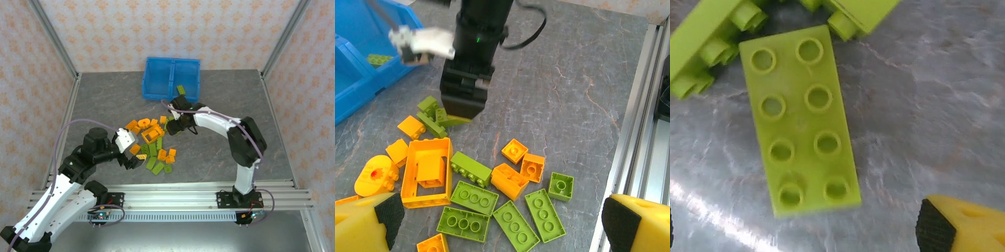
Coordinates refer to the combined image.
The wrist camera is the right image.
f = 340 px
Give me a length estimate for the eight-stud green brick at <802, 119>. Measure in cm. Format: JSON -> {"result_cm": 6}
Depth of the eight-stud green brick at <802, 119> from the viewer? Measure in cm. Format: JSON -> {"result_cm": 12}
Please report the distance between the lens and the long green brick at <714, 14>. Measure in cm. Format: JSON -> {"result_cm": 11}
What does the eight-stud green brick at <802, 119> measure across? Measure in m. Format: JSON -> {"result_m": 0.03}
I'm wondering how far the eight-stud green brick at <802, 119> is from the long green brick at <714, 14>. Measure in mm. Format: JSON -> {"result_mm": 45}
